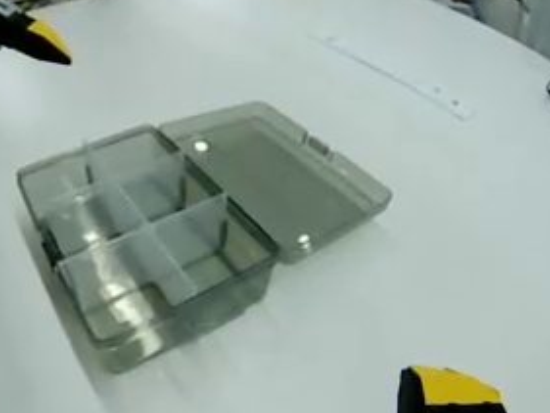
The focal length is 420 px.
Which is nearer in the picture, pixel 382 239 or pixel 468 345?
pixel 468 345

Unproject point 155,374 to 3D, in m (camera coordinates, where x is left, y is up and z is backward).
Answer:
(0.064, -0.097, -0.216)

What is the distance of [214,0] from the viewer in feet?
2.467

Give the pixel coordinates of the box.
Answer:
(151,226)

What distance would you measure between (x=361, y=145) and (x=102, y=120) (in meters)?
0.267

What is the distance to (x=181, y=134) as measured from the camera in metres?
0.335

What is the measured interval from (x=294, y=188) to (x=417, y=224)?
0.375ft

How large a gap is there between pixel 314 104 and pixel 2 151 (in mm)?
341

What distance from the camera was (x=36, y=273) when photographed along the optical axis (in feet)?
0.818

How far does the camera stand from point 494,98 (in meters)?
0.563

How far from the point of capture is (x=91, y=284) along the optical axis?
0.736 ft

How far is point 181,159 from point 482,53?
2.359 feet

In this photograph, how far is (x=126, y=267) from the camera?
0.242m

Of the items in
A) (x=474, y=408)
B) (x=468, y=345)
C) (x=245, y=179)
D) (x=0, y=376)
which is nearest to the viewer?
(x=474, y=408)

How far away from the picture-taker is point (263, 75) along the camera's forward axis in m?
0.506

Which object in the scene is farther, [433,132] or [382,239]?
[433,132]

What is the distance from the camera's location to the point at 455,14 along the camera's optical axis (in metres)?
0.951

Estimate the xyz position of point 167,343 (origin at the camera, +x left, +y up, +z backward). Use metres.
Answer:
(0.057, -0.078, -0.218)
